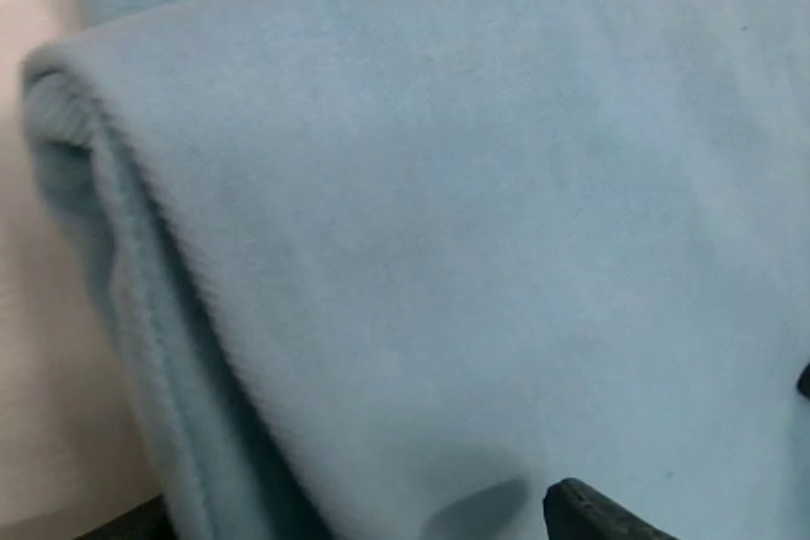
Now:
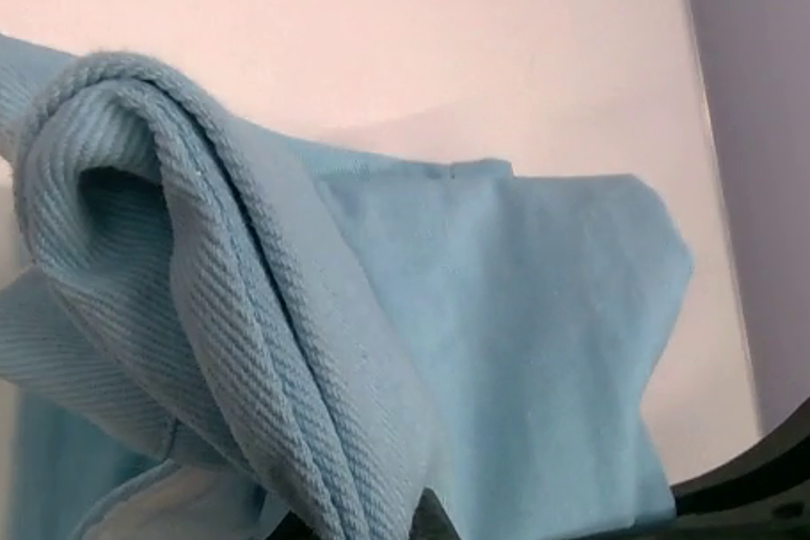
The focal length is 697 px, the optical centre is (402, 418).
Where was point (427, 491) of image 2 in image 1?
moved
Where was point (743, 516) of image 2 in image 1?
moved
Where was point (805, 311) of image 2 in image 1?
out of view
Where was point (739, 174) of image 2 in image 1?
out of view
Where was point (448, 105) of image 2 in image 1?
out of view
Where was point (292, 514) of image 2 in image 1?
on the gripper
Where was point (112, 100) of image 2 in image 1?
moved
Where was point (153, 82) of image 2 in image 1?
moved
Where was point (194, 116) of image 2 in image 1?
moved
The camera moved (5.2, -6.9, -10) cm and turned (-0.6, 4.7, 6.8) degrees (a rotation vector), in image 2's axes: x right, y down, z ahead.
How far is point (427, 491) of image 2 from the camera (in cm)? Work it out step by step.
Same point in image 1: it moved, so can't triangulate
Depth by eye ≈ 13.3 cm
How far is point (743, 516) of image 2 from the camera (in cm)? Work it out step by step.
Same point in image 1: it moved, so can't triangulate
Depth by eye ≈ 21.0 cm
